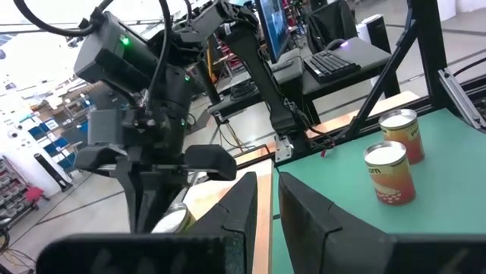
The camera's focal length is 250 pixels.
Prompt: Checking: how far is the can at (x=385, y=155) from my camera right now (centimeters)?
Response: 42.4

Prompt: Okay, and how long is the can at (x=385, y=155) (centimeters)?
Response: 11.5

